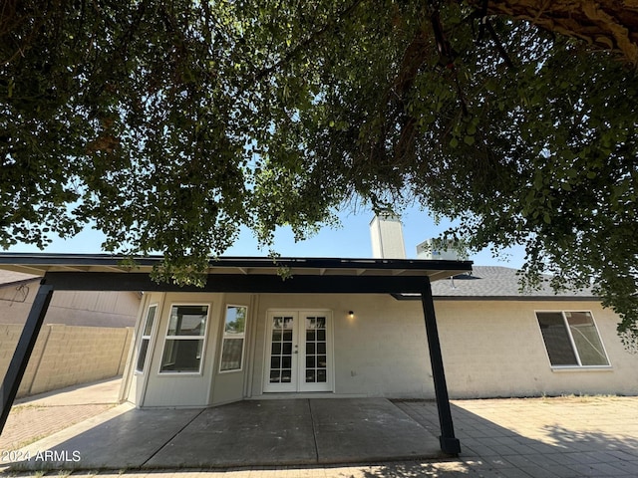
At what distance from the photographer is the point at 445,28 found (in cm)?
191

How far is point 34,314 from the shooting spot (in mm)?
4102

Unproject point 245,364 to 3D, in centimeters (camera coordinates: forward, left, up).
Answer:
(666, 177, -305)

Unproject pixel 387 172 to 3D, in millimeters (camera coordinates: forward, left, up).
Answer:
(3852, -955, 927)

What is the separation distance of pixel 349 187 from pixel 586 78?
2.62m

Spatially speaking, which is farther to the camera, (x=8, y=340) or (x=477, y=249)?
(x=8, y=340)

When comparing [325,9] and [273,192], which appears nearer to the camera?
[325,9]

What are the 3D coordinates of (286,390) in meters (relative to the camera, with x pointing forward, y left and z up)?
(6.74, 0.79, -3.72)

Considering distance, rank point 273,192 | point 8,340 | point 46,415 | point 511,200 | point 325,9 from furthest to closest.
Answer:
point 8,340
point 46,415
point 273,192
point 511,200
point 325,9

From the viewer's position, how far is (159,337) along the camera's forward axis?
19.9 ft

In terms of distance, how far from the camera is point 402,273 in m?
5.03

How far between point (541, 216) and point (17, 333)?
429 inches

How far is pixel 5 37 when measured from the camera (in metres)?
2.05

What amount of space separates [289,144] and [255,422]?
4.79 meters

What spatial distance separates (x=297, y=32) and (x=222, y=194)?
1642 mm

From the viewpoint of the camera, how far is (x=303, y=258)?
4.53 metres

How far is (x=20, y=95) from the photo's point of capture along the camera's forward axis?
2061 mm

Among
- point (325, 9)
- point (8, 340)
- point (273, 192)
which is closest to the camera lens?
point (325, 9)

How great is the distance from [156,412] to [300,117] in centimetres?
623

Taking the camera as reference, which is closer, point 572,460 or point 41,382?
point 572,460

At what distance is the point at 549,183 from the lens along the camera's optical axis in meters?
2.50

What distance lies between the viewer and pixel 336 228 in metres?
4.92

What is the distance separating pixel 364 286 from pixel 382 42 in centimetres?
333
